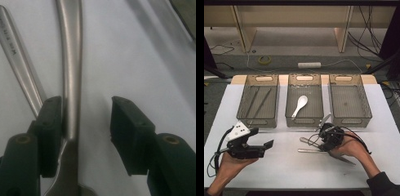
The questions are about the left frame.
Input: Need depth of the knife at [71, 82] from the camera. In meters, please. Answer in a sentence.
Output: The distance from the camera to the knife at [71, 82] is 0.116 m.
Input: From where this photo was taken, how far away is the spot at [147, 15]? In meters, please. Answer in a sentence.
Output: The estimated depth of the spot at [147, 15] from the camera is 0.129 m.
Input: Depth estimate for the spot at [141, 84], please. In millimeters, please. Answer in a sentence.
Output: The spot at [141, 84] is at a depth of 125 mm.
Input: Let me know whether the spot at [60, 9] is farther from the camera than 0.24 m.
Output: no
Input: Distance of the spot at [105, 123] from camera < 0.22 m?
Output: yes
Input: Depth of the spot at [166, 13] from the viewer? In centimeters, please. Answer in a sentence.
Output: Seen from the camera, the spot at [166, 13] lies at a depth of 13.1 cm.
